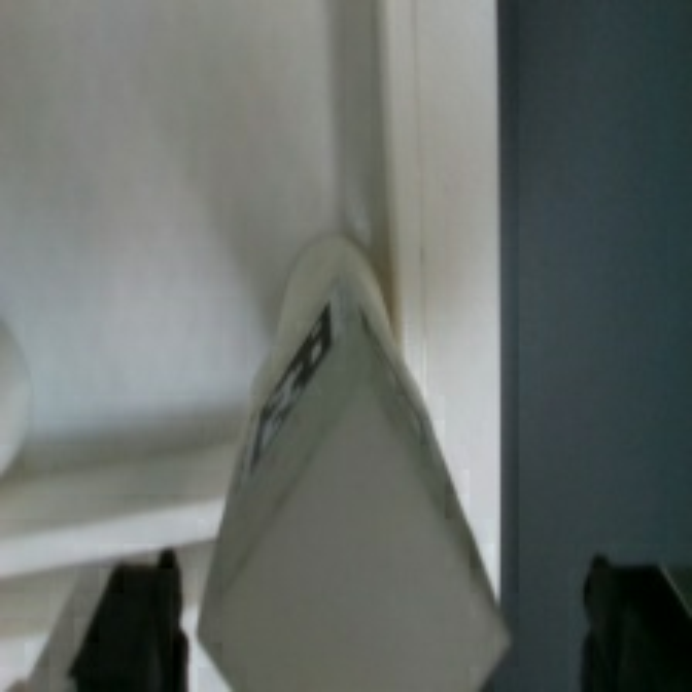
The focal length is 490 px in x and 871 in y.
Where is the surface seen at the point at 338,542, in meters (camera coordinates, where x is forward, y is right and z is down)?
(0.066, -0.002, 0.015)

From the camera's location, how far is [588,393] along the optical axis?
0.558 feet

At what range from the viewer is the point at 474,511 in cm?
14.1

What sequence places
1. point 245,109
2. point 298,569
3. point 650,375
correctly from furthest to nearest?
point 650,375 → point 245,109 → point 298,569

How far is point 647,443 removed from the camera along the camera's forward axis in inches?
6.88

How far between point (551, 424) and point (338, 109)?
9.5 centimetres

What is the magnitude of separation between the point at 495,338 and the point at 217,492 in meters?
0.086

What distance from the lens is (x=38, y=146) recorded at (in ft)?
0.470

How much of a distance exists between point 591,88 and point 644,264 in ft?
0.129

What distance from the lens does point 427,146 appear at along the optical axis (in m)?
0.123

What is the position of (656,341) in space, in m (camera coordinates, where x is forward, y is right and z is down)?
(0.169, 0.105, 0.000)

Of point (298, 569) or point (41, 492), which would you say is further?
point (41, 492)

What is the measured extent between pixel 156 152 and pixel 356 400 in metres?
0.108

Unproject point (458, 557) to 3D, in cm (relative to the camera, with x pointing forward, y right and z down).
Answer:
(6.8, 1.5, 1.7)

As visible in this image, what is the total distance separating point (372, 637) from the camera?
69mm

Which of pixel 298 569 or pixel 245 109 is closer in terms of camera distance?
pixel 298 569

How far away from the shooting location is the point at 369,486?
65mm

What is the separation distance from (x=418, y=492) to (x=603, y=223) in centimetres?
12.5

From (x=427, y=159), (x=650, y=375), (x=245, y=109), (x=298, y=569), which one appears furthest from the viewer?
(x=650, y=375)

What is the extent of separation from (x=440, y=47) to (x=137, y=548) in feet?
0.375

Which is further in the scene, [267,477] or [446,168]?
[446,168]

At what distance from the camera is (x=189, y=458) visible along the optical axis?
0.521 ft

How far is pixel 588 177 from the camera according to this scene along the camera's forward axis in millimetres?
157
